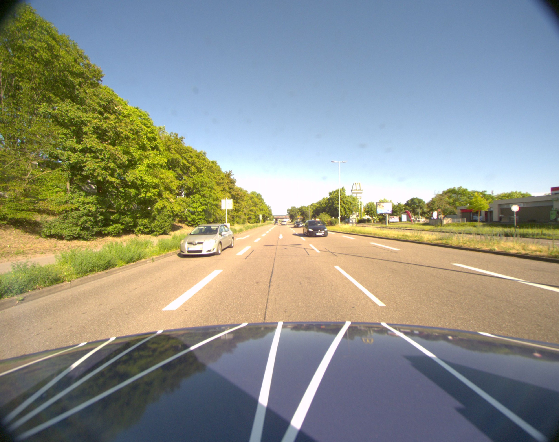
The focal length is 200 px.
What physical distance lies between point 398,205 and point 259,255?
61420 millimetres

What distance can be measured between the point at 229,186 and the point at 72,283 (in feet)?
120

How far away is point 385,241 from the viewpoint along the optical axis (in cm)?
1366

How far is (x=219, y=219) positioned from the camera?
3446 cm

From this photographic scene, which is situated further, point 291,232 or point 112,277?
point 291,232

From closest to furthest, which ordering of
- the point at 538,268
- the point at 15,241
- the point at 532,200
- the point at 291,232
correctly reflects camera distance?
the point at 538,268 < the point at 15,241 < the point at 291,232 < the point at 532,200

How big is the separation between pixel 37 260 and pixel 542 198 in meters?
56.5

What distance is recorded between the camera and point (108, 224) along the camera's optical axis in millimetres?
12161

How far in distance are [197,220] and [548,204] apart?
5270cm

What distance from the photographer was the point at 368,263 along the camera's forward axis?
7404mm

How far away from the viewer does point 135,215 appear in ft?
46.4

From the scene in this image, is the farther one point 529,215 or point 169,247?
point 529,215

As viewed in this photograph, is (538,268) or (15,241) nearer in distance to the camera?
(538,268)

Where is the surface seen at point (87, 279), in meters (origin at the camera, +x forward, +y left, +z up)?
(5.75, 5.49, -1.66)

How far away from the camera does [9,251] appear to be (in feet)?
26.1

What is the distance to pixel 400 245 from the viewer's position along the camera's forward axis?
473 inches

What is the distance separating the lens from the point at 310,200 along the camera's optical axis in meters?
61.7

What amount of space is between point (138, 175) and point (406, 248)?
15.6 m

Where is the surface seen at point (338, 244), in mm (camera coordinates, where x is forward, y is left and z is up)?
(13142, -3891, -1541)

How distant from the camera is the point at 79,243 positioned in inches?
418

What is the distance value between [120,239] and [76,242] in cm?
263

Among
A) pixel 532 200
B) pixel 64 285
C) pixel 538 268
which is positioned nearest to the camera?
pixel 64 285

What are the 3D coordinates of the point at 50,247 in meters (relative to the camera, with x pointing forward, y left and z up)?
(9.27, 10.52, -1.20)
